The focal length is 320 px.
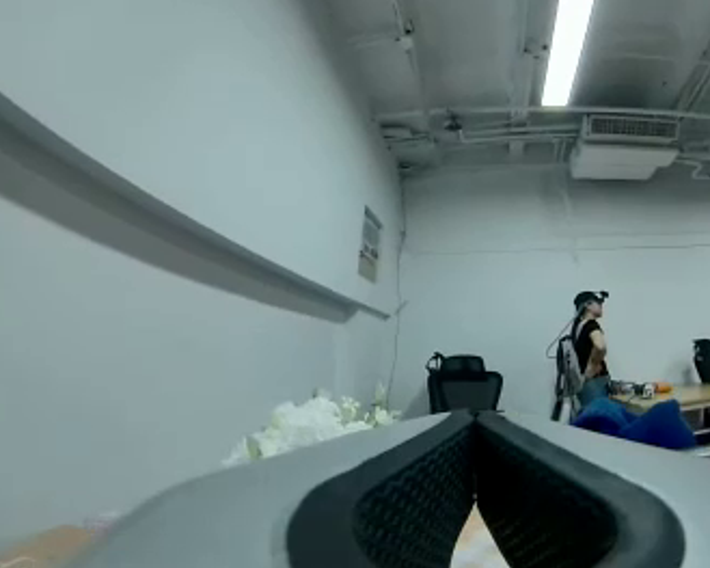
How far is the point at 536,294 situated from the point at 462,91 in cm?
194.1

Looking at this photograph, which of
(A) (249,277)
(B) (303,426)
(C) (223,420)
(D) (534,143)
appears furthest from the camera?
(D) (534,143)

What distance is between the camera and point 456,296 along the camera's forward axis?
2.88 meters

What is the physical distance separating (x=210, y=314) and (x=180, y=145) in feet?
2.14

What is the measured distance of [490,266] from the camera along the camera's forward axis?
9.258 ft

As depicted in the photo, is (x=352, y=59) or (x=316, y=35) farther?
(x=352, y=59)

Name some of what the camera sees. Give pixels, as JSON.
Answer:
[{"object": "distant standing person", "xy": [583, 342]}]

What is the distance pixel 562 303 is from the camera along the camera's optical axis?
2498 mm

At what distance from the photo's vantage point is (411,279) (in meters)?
3.08

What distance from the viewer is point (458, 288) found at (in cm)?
289.6

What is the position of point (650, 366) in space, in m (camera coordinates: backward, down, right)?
(-2.054, 0.828, 2.518)

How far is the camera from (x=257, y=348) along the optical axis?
5.358 ft

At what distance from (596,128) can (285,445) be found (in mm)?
2911

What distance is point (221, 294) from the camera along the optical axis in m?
1.43

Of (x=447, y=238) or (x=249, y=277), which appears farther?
(x=447, y=238)

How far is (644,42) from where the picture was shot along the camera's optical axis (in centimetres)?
138.7

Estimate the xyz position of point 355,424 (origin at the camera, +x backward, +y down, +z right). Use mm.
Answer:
(-285, 123, -4)

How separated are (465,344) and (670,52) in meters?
3.11
